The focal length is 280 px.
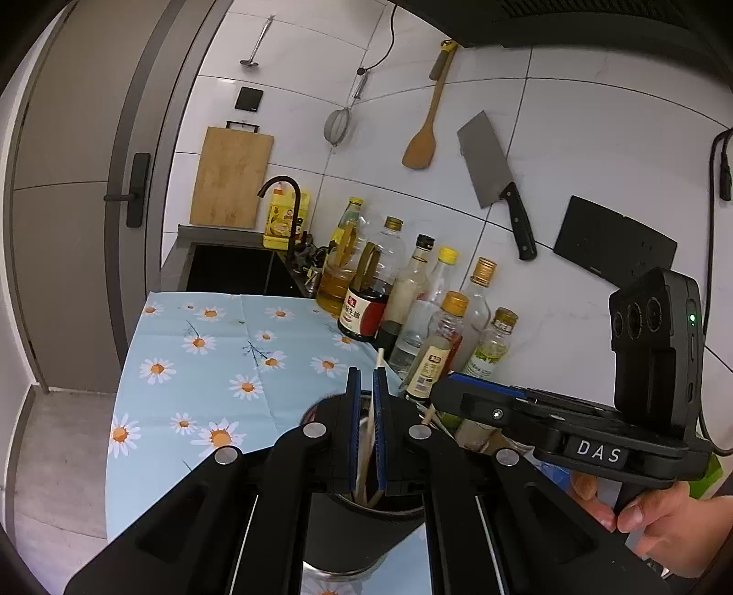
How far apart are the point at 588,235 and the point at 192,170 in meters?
1.11

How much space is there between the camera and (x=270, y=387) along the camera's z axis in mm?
392

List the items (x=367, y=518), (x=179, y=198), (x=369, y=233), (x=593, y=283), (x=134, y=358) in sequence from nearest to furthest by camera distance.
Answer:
(x=367, y=518), (x=593, y=283), (x=134, y=358), (x=369, y=233), (x=179, y=198)

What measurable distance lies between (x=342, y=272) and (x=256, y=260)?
504 millimetres

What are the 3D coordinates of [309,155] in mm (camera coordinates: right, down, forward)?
(-228, -578, 963)

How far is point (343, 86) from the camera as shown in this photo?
0.86m

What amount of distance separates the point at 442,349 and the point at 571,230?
25.3 centimetres

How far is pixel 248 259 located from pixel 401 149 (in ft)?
2.16

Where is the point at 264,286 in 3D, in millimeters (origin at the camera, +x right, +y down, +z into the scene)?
(-398, -76, 1036)

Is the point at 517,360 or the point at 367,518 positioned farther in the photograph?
the point at 517,360

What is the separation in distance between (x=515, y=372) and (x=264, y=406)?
14.54 inches

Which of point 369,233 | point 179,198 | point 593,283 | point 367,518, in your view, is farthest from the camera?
point 179,198

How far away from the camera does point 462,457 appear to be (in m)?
0.07

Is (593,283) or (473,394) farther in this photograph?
(593,283)

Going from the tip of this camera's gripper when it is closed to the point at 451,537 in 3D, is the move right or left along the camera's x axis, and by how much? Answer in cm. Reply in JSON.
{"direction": "right", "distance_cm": 1.7}

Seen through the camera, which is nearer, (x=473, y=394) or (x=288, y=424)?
(x=473, y=394)

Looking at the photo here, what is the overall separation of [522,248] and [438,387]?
1.030ft

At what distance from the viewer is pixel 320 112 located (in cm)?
88.4

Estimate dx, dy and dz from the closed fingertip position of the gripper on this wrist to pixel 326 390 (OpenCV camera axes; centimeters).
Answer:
(-6.5, 9.6, 29.4)

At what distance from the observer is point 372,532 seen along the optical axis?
0.12m

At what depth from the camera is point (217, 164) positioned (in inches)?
31.58

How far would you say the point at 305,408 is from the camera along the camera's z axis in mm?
376

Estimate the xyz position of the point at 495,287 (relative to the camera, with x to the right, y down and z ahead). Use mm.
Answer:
(203, -30, 419)

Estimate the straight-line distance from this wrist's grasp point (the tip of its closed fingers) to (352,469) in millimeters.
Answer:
63

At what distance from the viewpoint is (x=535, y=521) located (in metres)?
0.04

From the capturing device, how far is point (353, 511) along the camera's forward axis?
0.11m

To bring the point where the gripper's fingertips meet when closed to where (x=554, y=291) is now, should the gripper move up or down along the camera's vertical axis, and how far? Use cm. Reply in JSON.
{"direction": "up", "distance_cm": 5.5}
